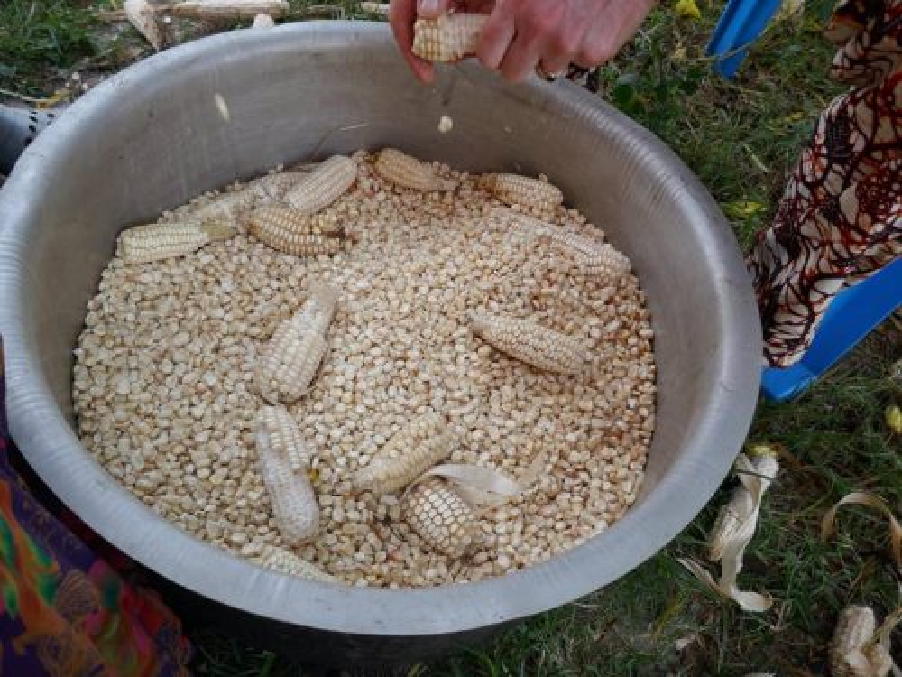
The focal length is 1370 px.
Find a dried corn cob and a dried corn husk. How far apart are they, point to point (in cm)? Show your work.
Dried corn cob: at (285, 486), depth ≈ 129.2 cm
Dried corn husk: at (738, 529), depth ≈ 146.2 cm
Difference across the image ≈ 46.9 cm
Depth difference = 146.2 - 129.2 = 17.0 cm
Distance = √(difference across the image² + depth difference²) = √(46.9² + 17.0²) = 49.9 cm
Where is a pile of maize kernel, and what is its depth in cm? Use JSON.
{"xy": [376, 380], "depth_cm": 140.3}
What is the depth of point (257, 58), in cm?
145.9
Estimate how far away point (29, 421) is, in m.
1.16
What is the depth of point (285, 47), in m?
1.47
